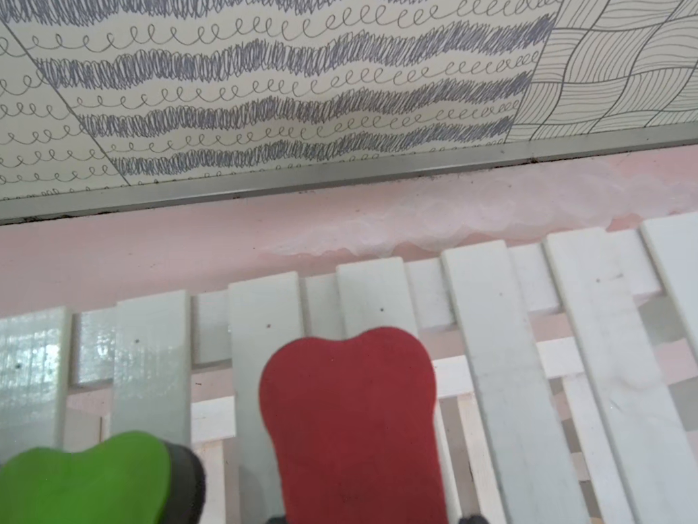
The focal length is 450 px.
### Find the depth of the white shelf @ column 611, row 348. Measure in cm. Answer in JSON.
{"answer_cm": 11.8}

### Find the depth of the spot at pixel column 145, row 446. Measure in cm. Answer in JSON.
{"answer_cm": 9.4}

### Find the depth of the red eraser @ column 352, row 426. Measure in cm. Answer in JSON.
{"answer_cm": 9.1}

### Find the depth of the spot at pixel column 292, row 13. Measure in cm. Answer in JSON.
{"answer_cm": 35.2}

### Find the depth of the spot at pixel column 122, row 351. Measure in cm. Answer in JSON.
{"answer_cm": 12.3}

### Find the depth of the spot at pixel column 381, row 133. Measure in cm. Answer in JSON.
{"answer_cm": 47.3}

